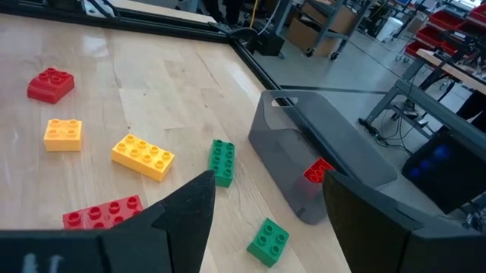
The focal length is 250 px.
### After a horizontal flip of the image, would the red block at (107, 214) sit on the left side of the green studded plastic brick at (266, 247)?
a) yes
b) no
b)

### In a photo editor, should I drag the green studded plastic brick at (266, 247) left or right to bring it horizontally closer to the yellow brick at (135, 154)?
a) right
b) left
b)

